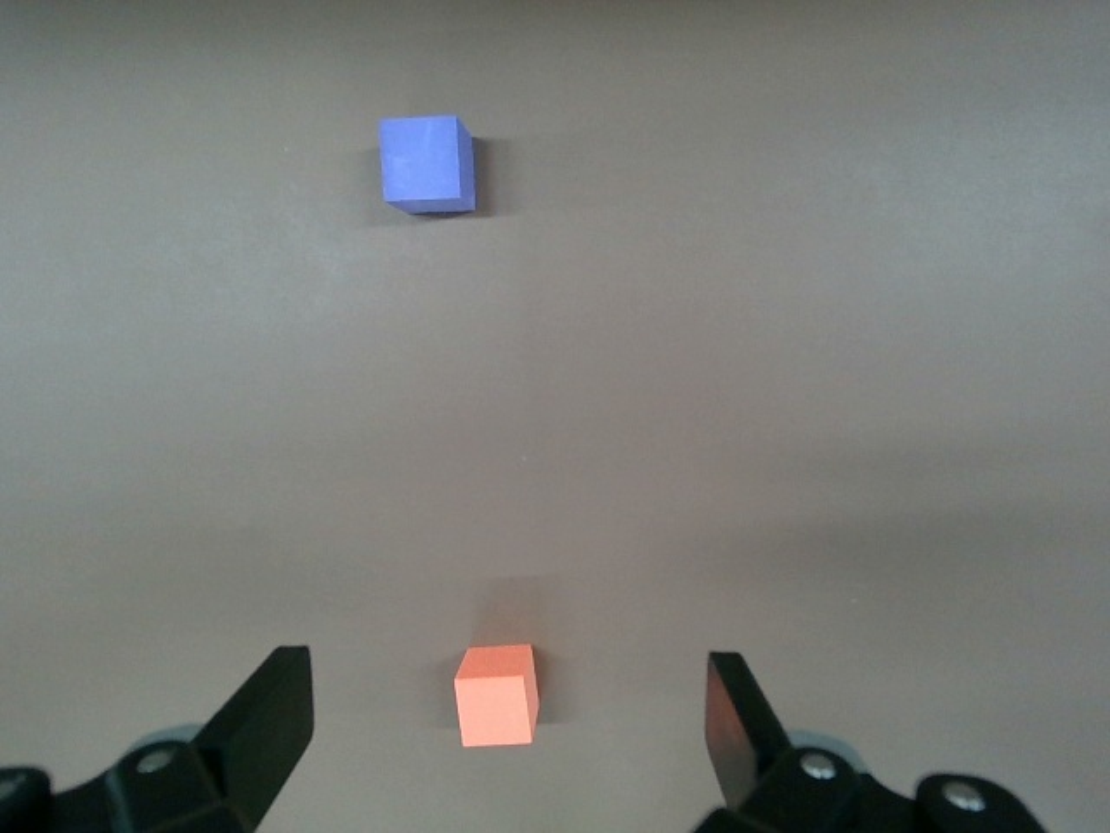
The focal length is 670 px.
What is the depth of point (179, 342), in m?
0.598
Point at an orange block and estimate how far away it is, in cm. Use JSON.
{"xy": [495, 681], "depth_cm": 56.7}
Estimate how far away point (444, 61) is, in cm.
54.8
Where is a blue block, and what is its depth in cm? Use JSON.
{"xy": [425, 148], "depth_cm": 50.0}
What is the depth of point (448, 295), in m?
0.577
